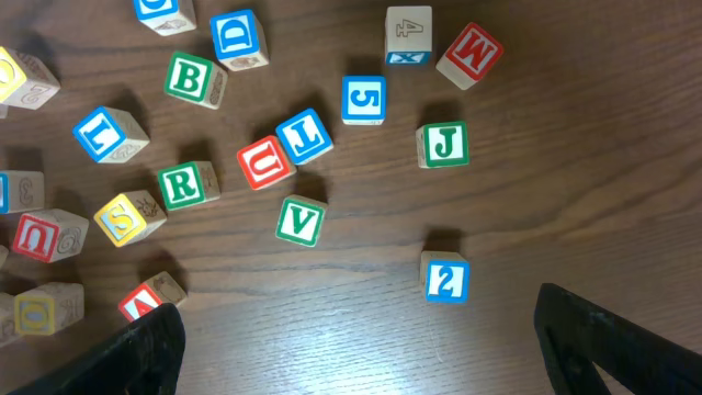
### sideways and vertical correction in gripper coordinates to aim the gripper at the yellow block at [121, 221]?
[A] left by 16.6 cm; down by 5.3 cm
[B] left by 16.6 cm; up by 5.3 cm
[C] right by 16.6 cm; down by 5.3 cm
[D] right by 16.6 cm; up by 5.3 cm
[A]

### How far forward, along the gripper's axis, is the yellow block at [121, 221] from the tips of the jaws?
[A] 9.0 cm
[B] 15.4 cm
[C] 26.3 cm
[B]

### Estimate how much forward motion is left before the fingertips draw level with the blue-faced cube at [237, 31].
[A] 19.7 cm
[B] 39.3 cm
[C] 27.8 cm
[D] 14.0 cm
[A]

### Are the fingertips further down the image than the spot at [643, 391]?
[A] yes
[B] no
[B]

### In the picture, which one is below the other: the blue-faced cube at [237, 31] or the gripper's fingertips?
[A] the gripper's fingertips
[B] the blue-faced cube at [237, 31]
[A]

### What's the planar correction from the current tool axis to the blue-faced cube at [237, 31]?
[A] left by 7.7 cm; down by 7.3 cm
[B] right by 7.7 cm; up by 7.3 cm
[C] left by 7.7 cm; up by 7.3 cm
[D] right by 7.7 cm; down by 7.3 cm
[C]

